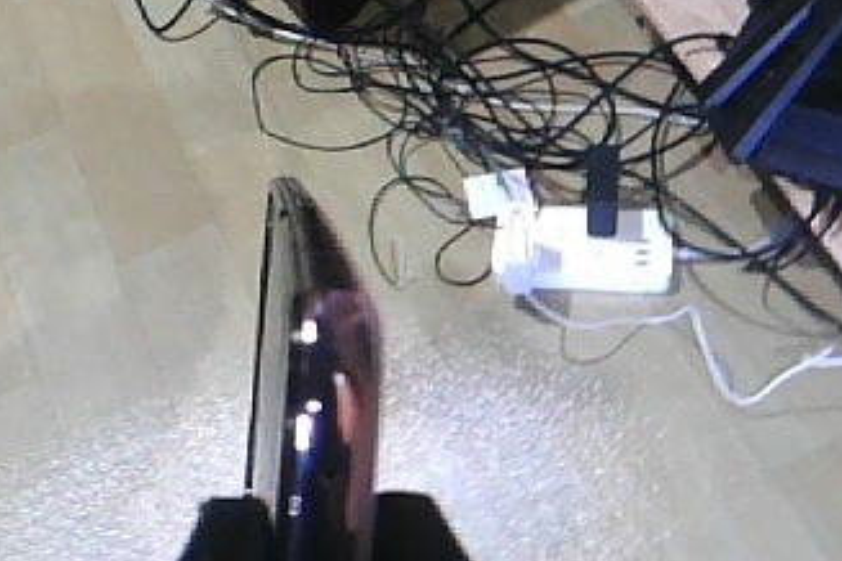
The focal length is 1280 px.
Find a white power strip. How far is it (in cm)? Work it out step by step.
Location: (542, 248)
Edges: (493, 250), (670, 250)
Span in the image = 670 - 493 = 177 px
Actual span: about 18.0 cm
Distance from the camera = focal length * actual span / span in the image = 1280 * 18.0 / 177 = 130.2 cm
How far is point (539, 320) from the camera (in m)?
1.323
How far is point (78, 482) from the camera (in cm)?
131.6
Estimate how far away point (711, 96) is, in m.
1.249
